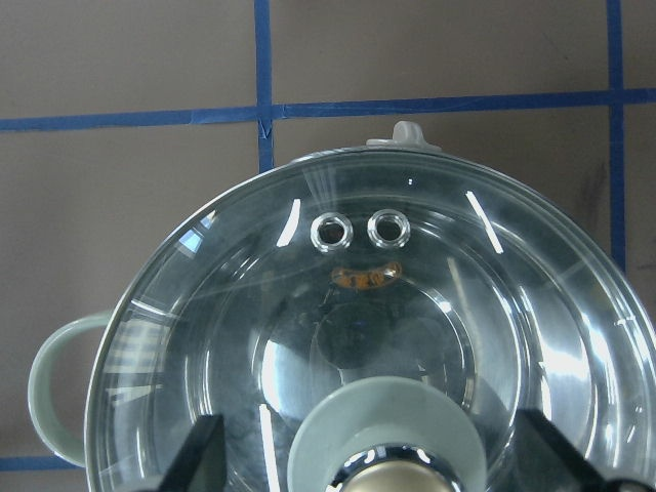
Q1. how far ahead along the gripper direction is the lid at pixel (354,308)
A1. 132mm

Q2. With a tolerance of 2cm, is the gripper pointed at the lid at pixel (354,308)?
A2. Yes

